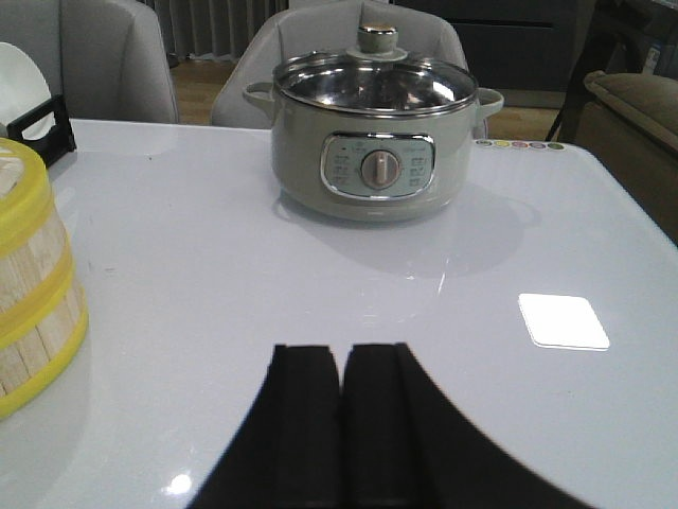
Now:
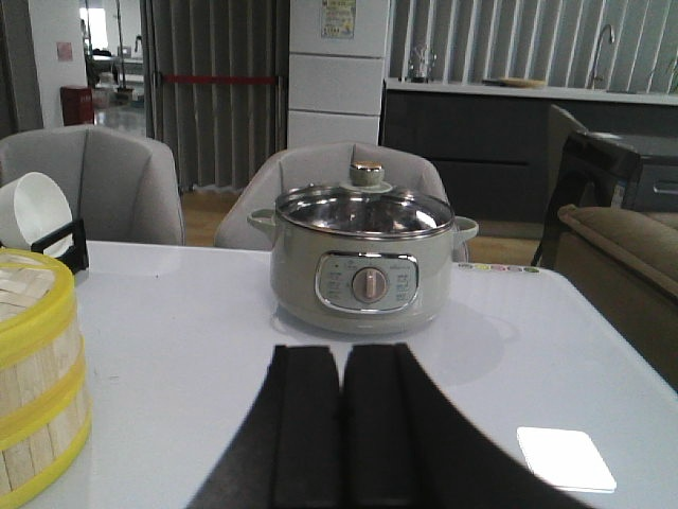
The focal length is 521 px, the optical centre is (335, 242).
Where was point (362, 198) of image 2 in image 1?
[372, 68]
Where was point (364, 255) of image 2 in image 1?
[375, 135]
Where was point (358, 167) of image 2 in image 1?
[368, 29]
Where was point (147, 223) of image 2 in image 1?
[136, 98]
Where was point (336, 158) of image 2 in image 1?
[342, 19]
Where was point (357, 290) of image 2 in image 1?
[367, 175]
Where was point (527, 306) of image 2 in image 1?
[549, 187]
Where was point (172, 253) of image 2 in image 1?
[165, 133]
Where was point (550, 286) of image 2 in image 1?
[574, 164]
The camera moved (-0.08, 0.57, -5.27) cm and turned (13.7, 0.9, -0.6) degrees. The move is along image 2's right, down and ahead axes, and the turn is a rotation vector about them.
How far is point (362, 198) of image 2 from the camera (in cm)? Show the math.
Same point in image 1: (372, 68)
Lens distortion: small
With the camera's turn undone = (372, 68) rotated by (-13.7, -0.9, 0.6) degrees = (363, 199)
Parallax in x = 363 − 362 = 1 px, too small to triangulate
Depth ≈ 66.9 cm
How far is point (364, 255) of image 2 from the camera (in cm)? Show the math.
Same point in image 1: (375, 135)
Lens distortion: small
With the camera's turn undone = (375, 135) rotated by (-13.7, -0.9, 0.6) degrees = (366, 261)
Parallax in y = 261 − 255 = 6 px, too small to triangulate
Depth ≈ 58.5 cm
